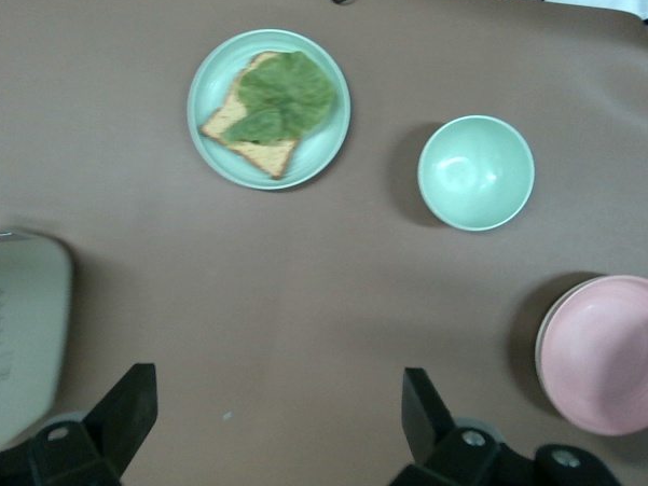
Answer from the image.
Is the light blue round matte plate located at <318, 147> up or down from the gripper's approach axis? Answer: up
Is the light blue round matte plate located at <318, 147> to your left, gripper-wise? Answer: no
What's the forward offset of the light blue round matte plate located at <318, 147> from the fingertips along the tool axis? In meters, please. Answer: 0.382
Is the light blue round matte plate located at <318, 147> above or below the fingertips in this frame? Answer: above
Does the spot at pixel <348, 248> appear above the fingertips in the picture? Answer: yes
